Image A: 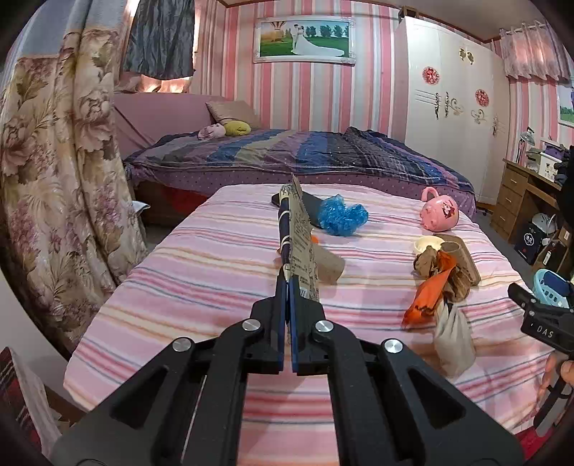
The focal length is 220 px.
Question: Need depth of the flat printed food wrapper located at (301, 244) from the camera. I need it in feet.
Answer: Approximately 0.5 feet.

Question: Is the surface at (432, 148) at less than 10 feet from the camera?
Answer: Yes.

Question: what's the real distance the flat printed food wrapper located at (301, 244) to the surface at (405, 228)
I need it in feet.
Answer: Approximately 1.2 feet.

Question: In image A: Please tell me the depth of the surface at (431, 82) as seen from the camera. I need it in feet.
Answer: Approximately 5.3 feet.

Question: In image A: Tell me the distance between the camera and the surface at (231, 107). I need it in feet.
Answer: Approximately 7.9 feet.

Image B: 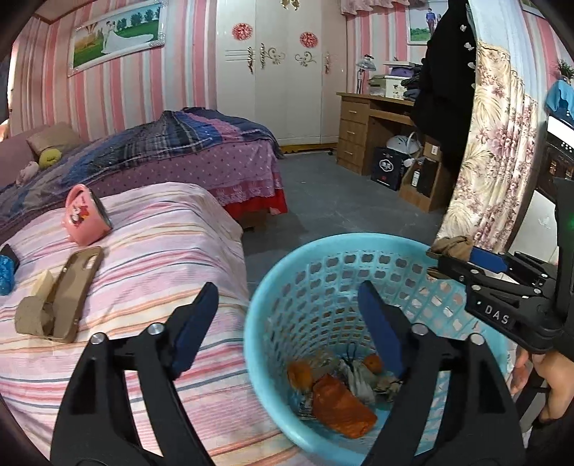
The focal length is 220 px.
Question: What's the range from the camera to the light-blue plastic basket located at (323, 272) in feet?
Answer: Approximately 0.9 feet.

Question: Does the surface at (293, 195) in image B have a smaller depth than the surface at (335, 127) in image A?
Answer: Yes.

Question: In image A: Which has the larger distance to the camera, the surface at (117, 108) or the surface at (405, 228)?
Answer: The surface at (117, 108).

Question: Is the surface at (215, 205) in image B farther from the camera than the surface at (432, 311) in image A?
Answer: Yes.

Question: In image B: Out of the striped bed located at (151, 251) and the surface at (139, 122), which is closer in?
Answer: The striped bed located at (151, 251).

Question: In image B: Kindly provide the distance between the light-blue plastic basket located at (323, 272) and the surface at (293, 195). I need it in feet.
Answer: Approximately 4.3 feet.

